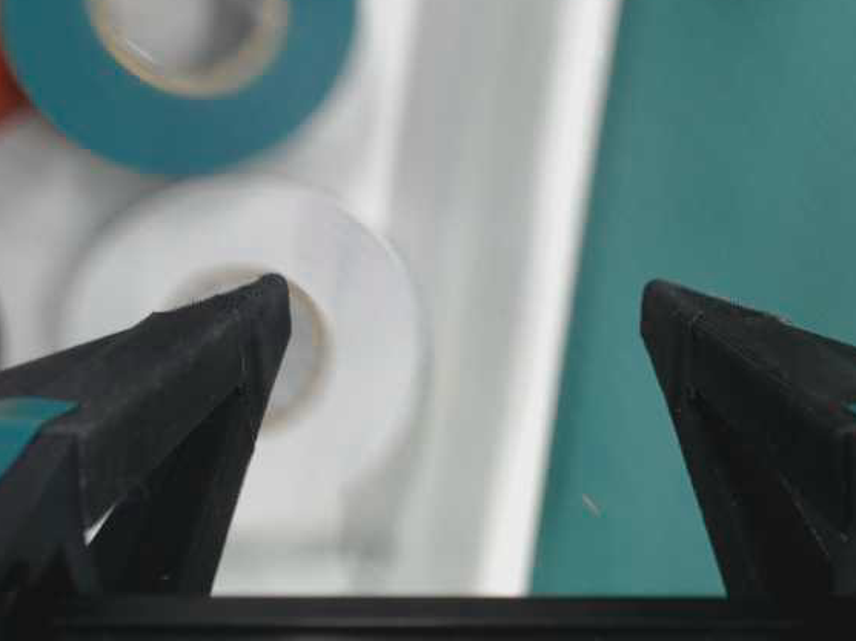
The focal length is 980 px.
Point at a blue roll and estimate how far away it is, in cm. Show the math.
Pixel: (194, 122)
Opposite edges: (0, 39), (351, 39)
Size in the image = 351 − 0 = 351 px
Actual size ≈ 7.0 cm
Distance from the camera = focal length × actual size / size in the image = 980 × 7.0 / 351 = 19.5 cm
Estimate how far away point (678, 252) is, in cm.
23.0
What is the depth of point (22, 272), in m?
0.23
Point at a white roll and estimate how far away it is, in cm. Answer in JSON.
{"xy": [205, 237], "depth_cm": 21.0}
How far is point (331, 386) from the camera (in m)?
0.22
